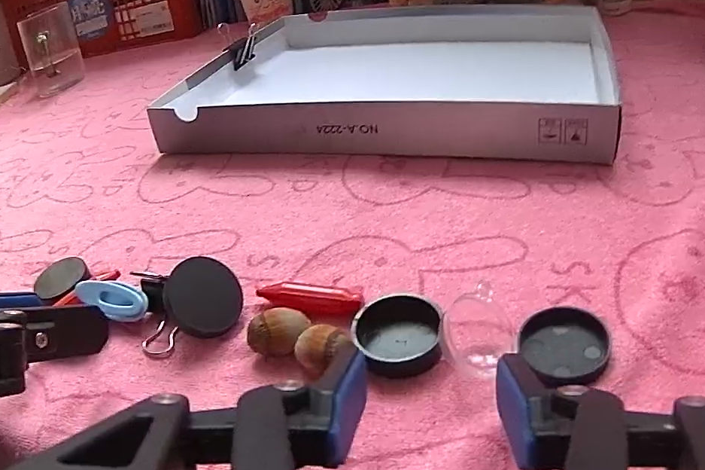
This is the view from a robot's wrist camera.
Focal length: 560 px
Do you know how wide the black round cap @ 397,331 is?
1.3 in
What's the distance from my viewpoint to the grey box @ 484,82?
16.0 in
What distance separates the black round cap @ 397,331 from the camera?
8.1 in
